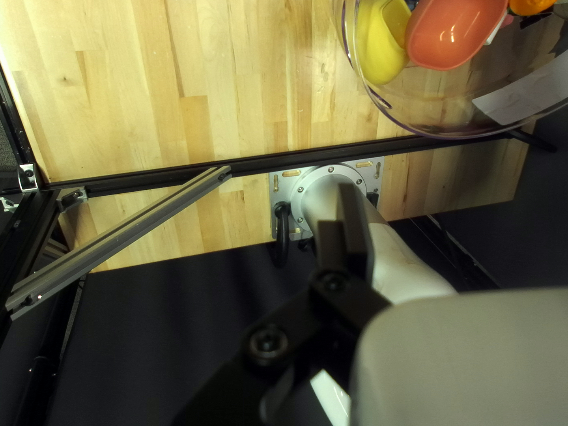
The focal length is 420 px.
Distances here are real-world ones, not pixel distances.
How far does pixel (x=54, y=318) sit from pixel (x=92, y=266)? ~49.4 centimeters.
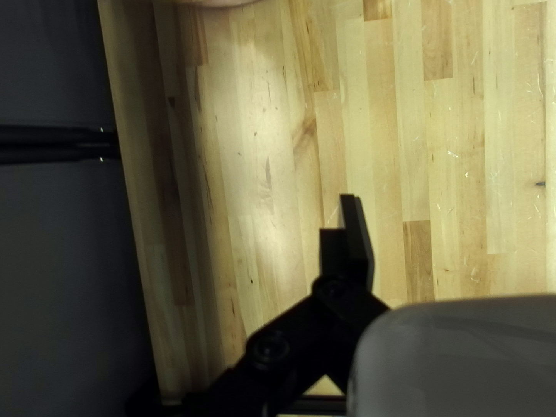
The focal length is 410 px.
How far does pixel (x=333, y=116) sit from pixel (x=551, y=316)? ~49.1 centimeters.
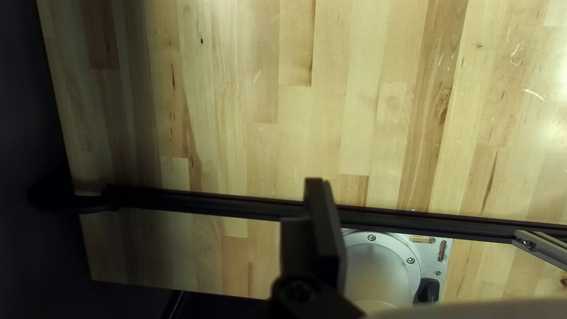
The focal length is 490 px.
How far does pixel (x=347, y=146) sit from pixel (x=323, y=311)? ~45.9 centimeters.
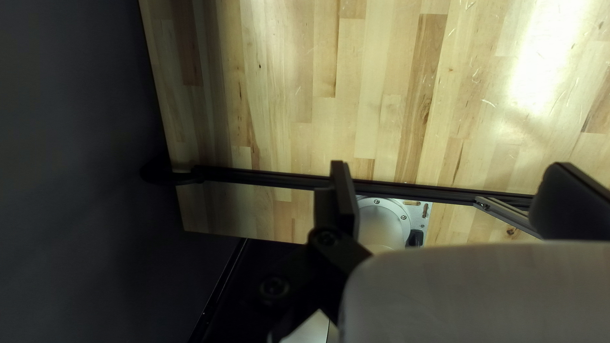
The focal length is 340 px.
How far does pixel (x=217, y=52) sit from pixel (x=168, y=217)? ~35.1 centimeters.
